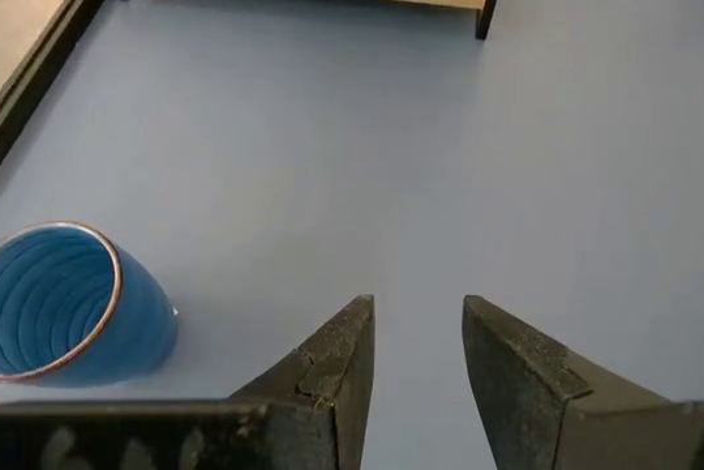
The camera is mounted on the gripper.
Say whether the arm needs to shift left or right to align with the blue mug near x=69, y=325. Left, I think.
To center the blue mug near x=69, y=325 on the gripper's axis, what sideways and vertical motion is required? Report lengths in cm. Move the gripper 22.3 centimeters to the left and 9.7 centimeters down.
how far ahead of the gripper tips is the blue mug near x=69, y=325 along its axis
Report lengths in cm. It's 15.0 centimeters.
